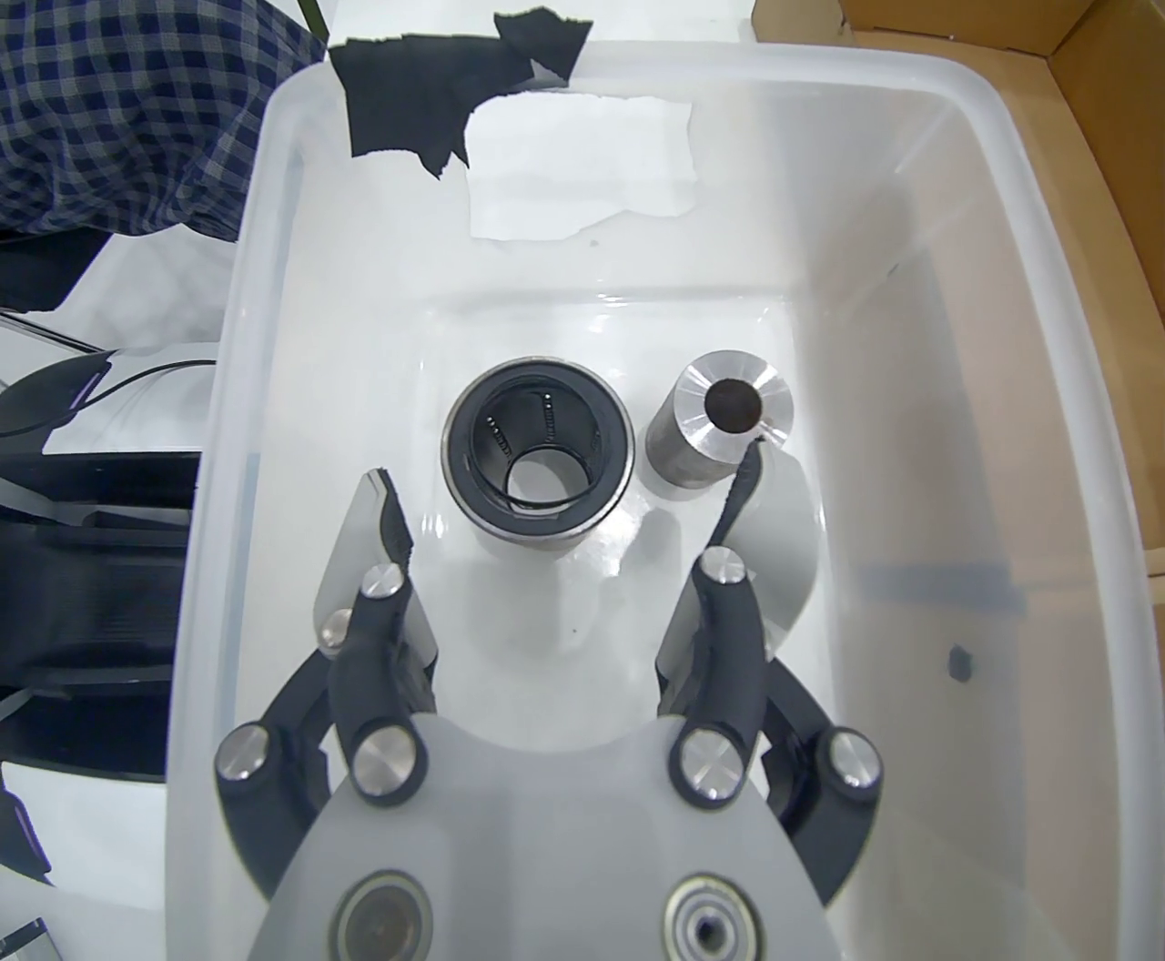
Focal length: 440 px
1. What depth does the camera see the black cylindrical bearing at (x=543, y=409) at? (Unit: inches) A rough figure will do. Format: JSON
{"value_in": 5}
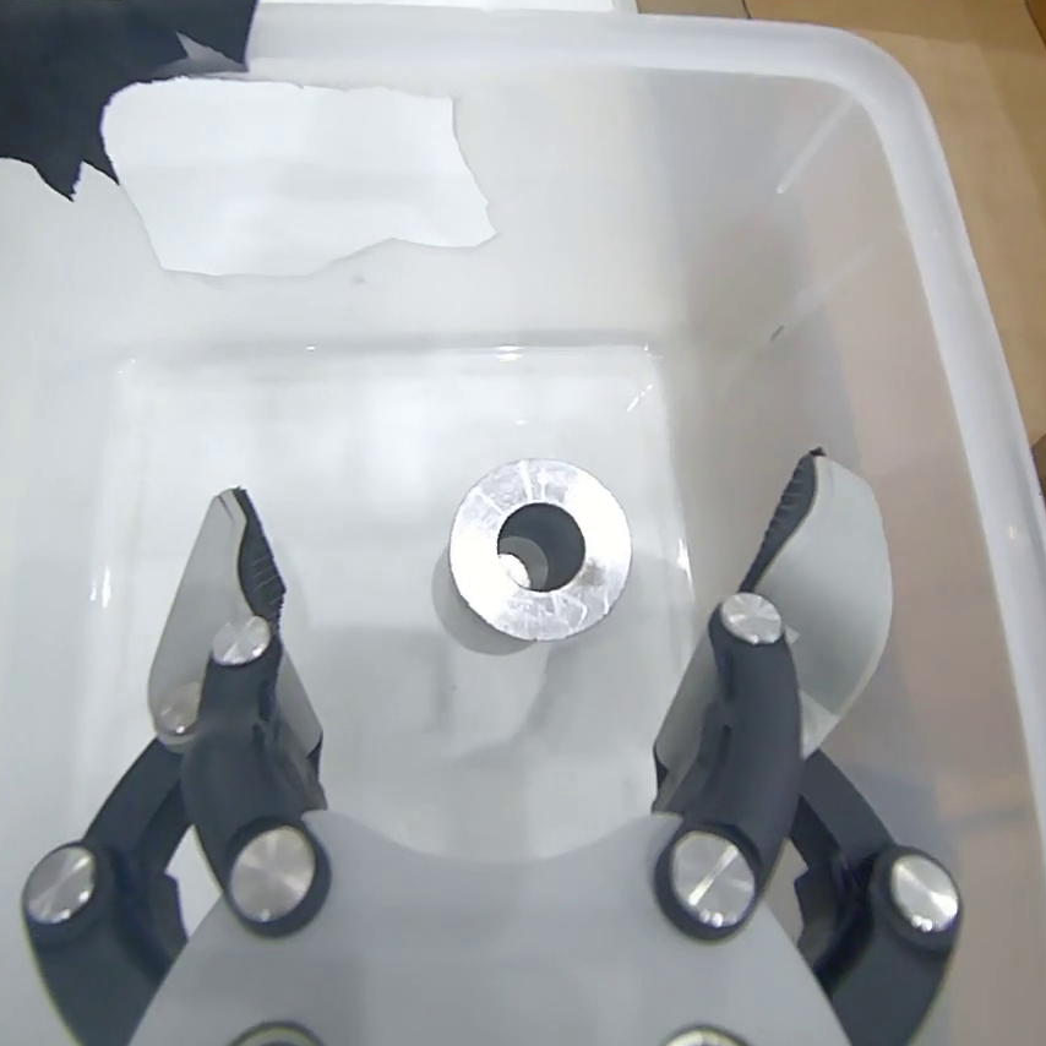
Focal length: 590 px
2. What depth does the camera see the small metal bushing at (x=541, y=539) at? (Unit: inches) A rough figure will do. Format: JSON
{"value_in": 5}
